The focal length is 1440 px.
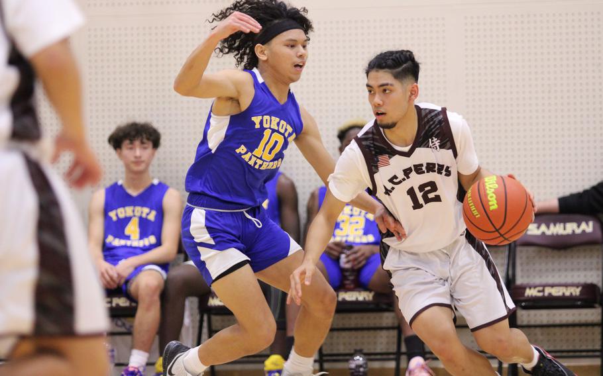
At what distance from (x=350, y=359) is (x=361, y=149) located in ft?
12.9

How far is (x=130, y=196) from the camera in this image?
500 inches

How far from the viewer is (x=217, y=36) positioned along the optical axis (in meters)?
7.00

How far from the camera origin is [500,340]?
752 centimetres

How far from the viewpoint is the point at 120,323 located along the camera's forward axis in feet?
42.2

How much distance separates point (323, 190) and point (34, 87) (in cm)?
876

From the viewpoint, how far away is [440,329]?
736 cm

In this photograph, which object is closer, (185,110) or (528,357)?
(528,357)

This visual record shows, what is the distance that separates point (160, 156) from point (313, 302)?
18.1ft

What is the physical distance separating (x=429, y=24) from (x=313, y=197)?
2.01 meters

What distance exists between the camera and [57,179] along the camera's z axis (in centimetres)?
385

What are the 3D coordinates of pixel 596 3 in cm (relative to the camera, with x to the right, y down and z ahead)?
(267, -168, 1305)

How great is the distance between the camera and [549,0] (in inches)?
515

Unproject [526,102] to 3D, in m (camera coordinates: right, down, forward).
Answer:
(2.05, -0.78, 13.08)

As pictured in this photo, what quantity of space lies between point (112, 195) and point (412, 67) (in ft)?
17.5

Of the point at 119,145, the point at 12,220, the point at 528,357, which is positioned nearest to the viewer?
the point at 12,220

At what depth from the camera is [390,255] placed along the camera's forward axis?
824cm

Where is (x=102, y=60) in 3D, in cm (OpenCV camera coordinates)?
(-188, -121, 1359)

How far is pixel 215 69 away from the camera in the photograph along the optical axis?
13375 mm

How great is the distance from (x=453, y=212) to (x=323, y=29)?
566 cm

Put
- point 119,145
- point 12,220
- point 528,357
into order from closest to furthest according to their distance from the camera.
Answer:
1. point 12,220
2. point 528,357
3. point 119,145

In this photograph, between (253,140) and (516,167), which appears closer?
(253,140)

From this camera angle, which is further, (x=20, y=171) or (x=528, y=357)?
(x=528, y=357)
